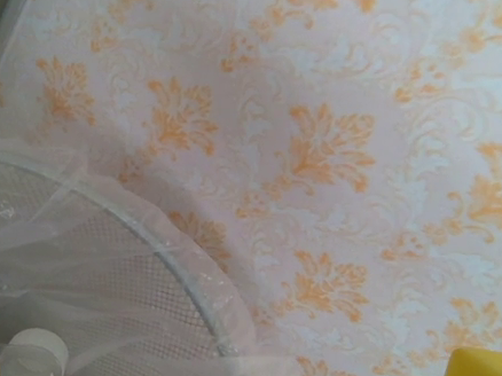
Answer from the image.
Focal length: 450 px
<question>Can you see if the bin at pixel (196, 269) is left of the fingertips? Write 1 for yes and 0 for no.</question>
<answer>1</answer>
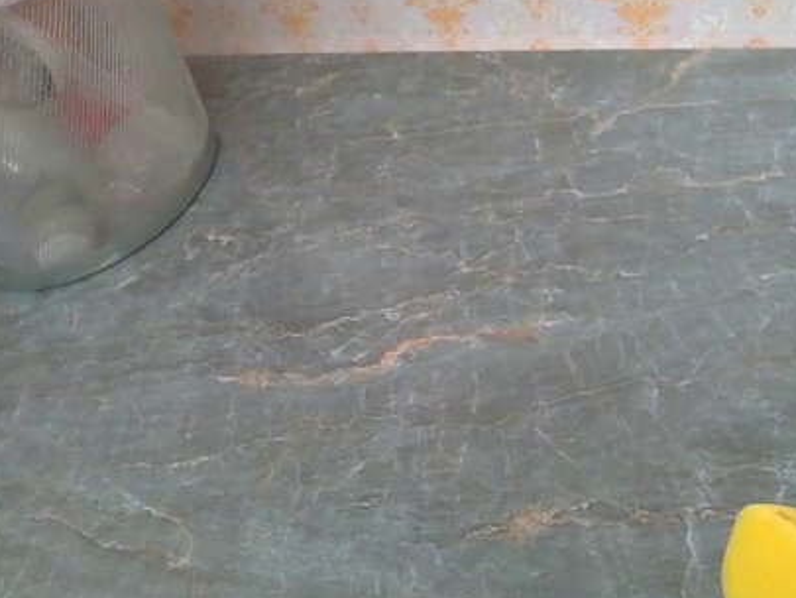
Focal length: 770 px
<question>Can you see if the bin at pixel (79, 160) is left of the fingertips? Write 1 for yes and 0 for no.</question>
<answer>1</answer>
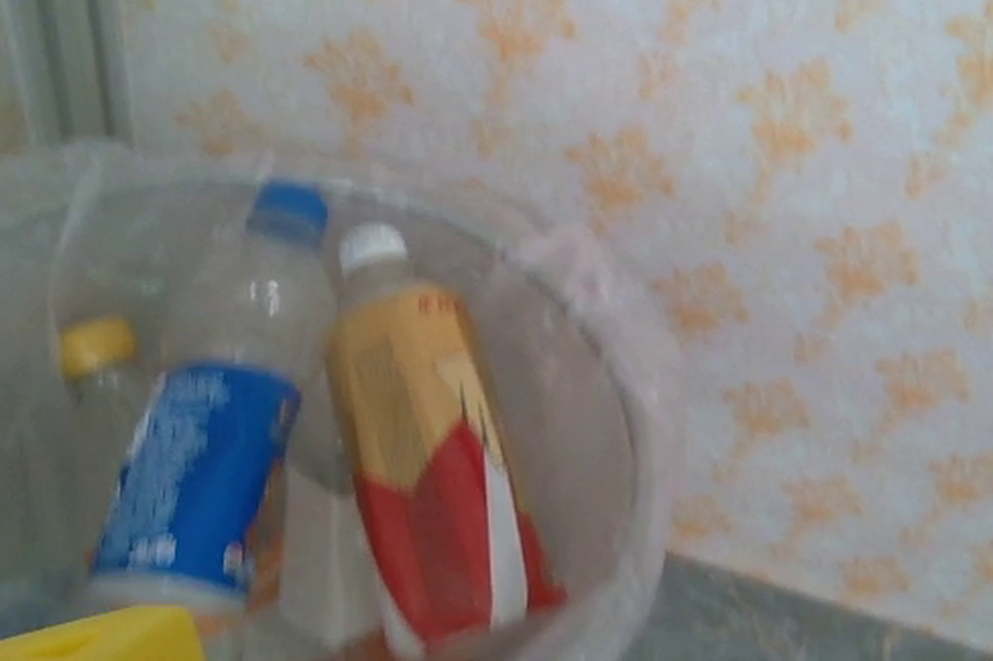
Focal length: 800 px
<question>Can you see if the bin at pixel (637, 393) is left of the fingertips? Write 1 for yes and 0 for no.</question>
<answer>0</answer>
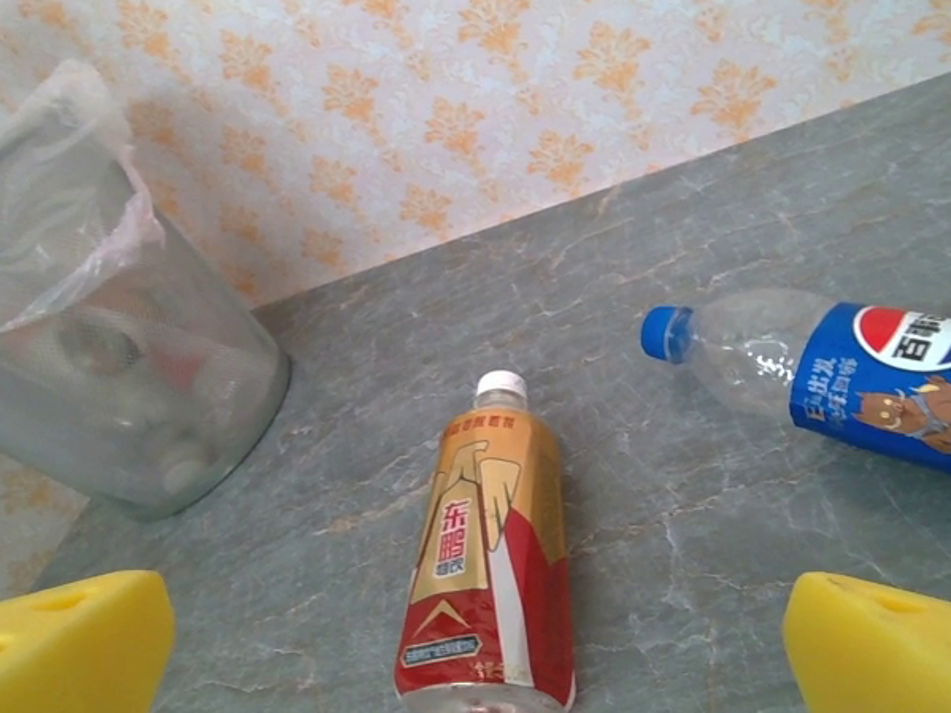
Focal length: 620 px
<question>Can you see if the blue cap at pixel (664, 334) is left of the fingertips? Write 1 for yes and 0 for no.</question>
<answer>0</answer>
